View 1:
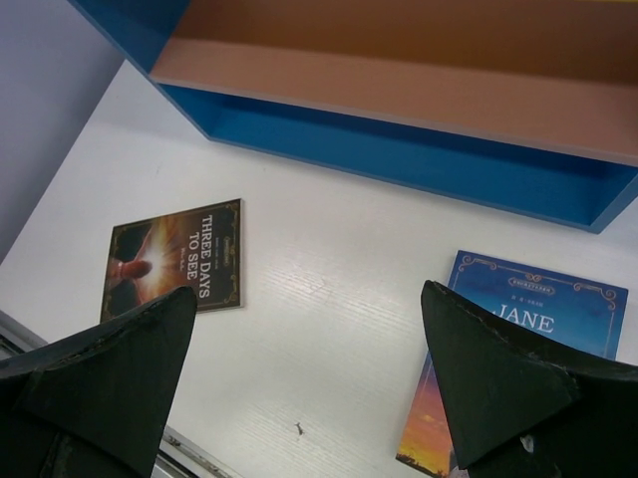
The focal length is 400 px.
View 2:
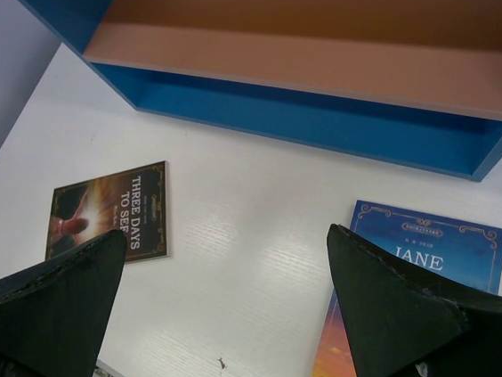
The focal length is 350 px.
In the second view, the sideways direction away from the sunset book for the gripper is right.
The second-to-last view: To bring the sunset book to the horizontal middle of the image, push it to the right.
